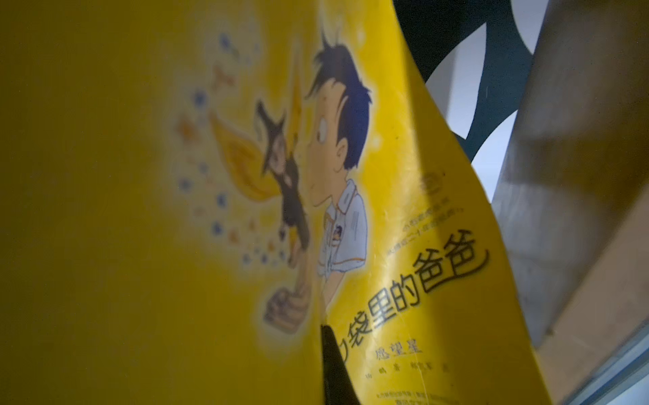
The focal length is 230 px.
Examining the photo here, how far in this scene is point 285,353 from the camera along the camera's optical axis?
0.06 meters

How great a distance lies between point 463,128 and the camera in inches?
11.69

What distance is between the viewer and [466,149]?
0.31 meters

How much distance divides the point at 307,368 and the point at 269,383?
0.01 metres

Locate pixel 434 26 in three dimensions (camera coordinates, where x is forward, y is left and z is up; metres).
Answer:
(0.255, -0.140, 0.188)

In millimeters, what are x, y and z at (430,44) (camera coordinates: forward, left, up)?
(266, -141, 176)

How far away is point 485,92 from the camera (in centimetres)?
26.5

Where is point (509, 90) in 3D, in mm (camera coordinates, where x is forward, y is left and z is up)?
(254, -222, 119)

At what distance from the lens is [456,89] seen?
27.7 cm

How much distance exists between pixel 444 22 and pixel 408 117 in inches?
9.53

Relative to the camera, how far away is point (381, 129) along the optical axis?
10.2cm

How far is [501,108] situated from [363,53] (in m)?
0.27

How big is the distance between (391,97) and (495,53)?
245 mm

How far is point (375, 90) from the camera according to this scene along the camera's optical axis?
0.10 m

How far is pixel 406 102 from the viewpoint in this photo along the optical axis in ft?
0.31

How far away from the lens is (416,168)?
0.10 meters
